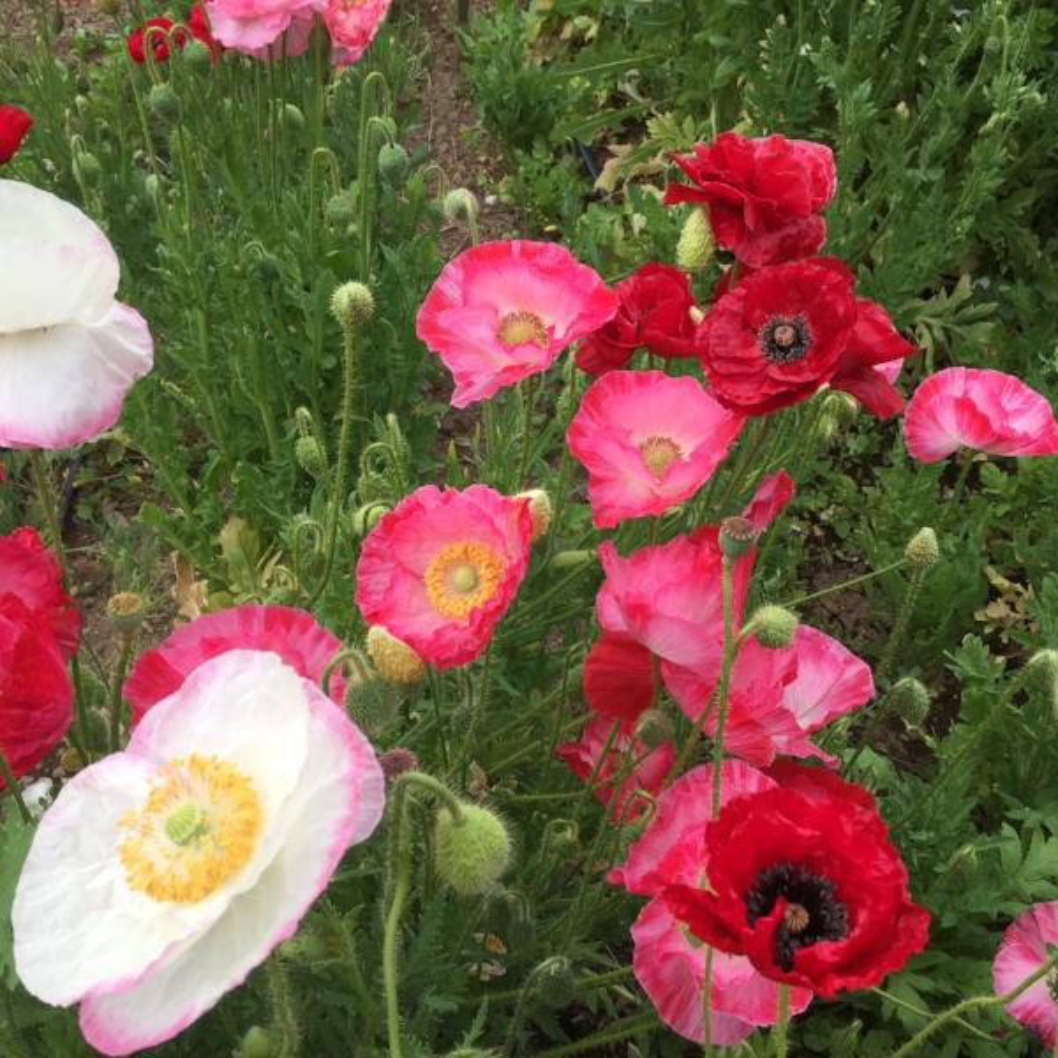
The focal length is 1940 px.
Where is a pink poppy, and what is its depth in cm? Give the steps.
Pixel: (672, 940)
Edges: (679, 778), (715, 1043)
Apparent size = sqrt((715 - 679)^2 + (1043 - 778)^2) = 267 px
Physical size: about 6.9 cm
Distance = focal length * physical size / apparent size = 1940 * 6.9 / 267 = 50.1 cm
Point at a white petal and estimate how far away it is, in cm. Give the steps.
Pixel: (265, 907)
Edges: (124, 1051), (371, 748)
Apparent size = sqrt((371 - 124)^2 + (1051 - 748)^2) = 391 px
Physical size: about 7.8 cm
Distance = focal length * physical size / apparent size = 1940 * 7.8 / 391 = 38.7 cm
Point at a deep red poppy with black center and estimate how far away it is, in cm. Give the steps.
Pixel: (804, 889)
Edges: (709, 850), (928, 938)
Apparent size = sqrt((928 - 709)^2 + (938 - 850)^2) = 236 px
Physical size: about 5.0 cm
Distance = focal length * physical size / apparent size = 1940 * 5.0 / 236 = 41.1 cm
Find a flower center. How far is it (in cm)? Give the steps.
Pixel: (191, 831)
Edges: (141, 891), (238, 771)
Apparent size = sqrt((238 - 141)^2 + (891 - 771)^2) = 154 px
Physical size: about 3.2 cm
Distance = focal length * physical size / apparent size = 1940 * 3.2 / 154 = 40.3 cm
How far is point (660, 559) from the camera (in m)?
0.511
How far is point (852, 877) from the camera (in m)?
0.409
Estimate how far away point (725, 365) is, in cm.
52.8
